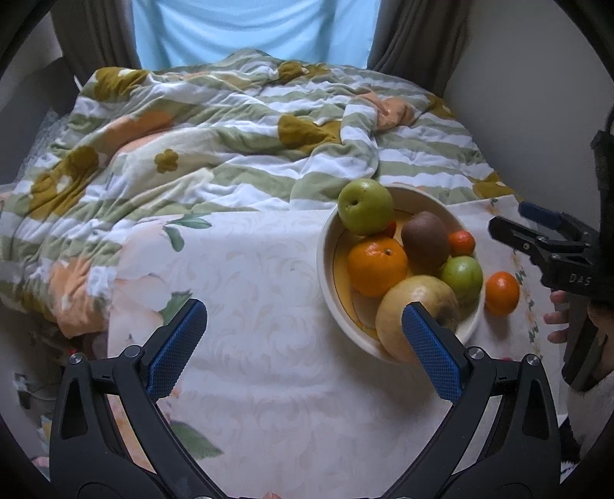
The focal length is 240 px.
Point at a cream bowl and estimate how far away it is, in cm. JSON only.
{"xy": [326, 245], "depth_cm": 22.1}
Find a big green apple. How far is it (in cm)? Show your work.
Pixel: (365, 206)
Edge pixels: (358, 179), (373, 235)
Span in pixels = √((373 − 358)² + (235 − 179)²) = 58 px
Real span ≈ 5.3 cm
Distance from the camera = focal length × real span ÷ span in pixels = 240 × 5.3 ÷ 58 = 21.9 cm
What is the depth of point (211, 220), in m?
0.266
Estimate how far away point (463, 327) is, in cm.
19.3
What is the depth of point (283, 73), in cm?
78.4
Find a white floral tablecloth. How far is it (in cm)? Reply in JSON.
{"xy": [250, 346], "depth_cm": 19.7}
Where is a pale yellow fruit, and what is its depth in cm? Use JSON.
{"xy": [403, 294], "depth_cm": 15.6}
